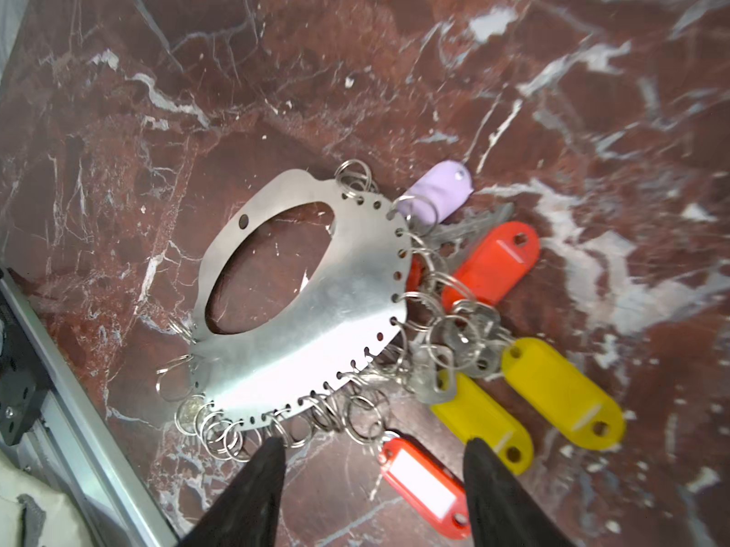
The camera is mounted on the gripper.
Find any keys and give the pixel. (474,332)
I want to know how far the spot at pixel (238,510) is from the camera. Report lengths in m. ~0.066 m
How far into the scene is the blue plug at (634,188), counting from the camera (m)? Blue plug not found
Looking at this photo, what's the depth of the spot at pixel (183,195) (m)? ~0.232 m
